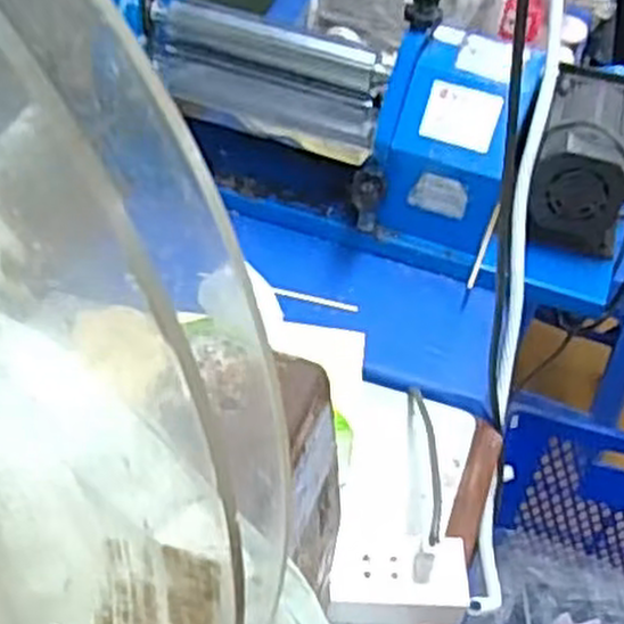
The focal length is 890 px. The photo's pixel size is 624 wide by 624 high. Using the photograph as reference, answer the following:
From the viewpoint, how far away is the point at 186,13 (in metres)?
1.128

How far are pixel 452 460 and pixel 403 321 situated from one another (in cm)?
21.0

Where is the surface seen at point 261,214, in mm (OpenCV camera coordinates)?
(-62, -112, 1121)

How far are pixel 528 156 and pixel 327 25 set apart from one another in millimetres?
485

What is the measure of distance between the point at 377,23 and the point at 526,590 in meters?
0.990

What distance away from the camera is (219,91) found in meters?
1.152

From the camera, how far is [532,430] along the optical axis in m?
1.440

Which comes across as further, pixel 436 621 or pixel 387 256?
pixel 387 256

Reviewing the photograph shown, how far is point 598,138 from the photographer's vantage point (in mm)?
1021

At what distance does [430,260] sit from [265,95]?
0.282 meters

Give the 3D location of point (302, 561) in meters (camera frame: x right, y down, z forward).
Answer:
(-0.005, 0.134, 0.460)

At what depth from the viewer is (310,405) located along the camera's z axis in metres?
0.421

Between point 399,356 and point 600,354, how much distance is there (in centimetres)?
97.3

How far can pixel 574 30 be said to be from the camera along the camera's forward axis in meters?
1.469

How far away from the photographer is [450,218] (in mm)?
1057

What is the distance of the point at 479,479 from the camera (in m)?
0.890

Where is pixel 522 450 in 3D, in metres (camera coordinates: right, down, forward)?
(0.348, 0.232, 1.452)

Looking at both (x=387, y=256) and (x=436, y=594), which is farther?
(x=387, y=256)

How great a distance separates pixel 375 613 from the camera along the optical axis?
73.7cm

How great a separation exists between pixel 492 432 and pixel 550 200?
29.0 centimetres
